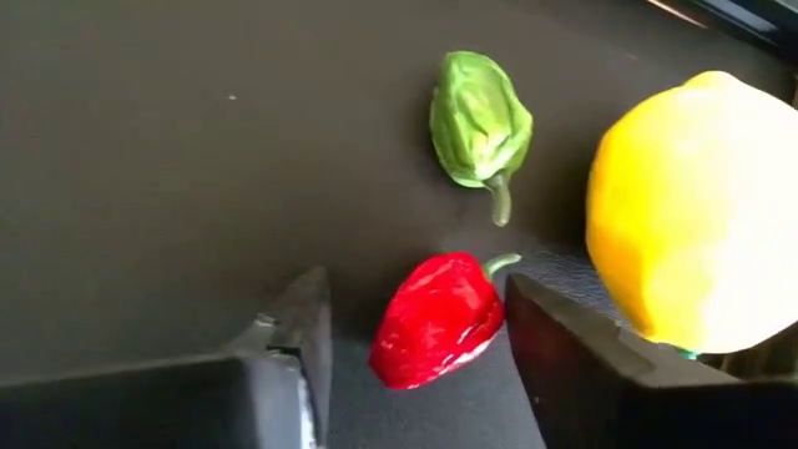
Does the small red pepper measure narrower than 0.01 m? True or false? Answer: False
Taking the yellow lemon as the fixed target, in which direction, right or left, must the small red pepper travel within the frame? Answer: right
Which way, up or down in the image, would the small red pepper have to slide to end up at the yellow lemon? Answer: up
